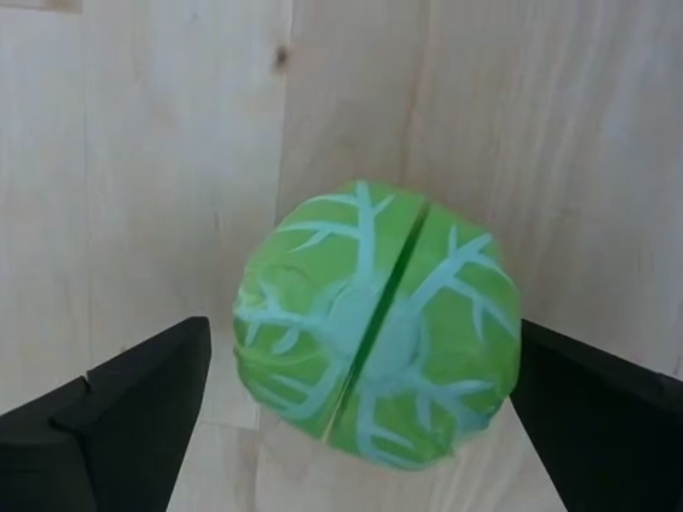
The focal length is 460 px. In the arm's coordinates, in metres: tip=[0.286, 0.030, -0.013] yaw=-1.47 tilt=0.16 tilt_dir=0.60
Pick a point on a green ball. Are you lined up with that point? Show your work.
Green ball: pixel (377, 303)
Spot straight below the gripper: (359, 340)
Error right in the picture: about 0.001 m
Error up in the picture: about 0.022 m
Picture right, in the arm's axes = (cos(yaw), sin(yaw)) = (cos(-1.47), sin(-1.47)) = (0.101, -0.995)
Picture up, in the arm's axes = (-sin(yaw), cos(yaw)) = (0.995, 0.101)
Move = error right * picture right + error up * picture up = 0.001 * (0.101, -0.995) + 0.022 * (0.995, 0.101) = (0.022, 0.001) m
Goal = tip + move = (0.286, 0.030) + (0.022, 0.001) = (0.308, 0.031) m
Distance to move = sqrt(0.022^2 + 0.001^2) = 0.022 m
Lined up (within 0.02 m)? 0.022 >= 0.02, so no
